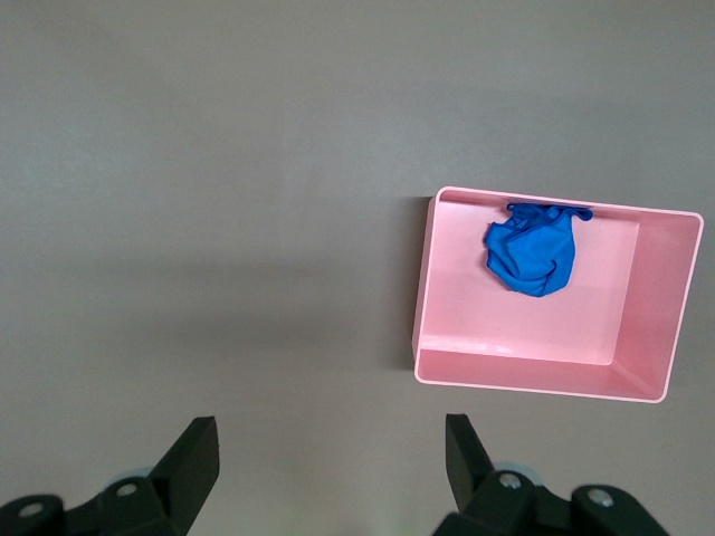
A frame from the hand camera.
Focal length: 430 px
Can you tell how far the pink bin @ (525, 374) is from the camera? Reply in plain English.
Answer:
58.6 cm from the camera.
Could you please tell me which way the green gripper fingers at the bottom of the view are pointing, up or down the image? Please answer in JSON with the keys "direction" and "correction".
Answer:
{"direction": "up", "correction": "The gripper fingers are black, not green."}
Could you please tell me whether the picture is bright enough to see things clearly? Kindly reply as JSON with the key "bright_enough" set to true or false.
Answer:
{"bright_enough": true}
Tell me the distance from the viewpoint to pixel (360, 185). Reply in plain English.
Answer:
Close to 59.9 cm.
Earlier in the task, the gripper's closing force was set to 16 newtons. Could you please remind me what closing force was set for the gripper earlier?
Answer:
The gripper's closing force was set to 16 newtons.
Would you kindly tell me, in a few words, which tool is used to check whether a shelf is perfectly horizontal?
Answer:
A spirit level
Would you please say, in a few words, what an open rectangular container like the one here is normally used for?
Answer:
Holding or storing small items
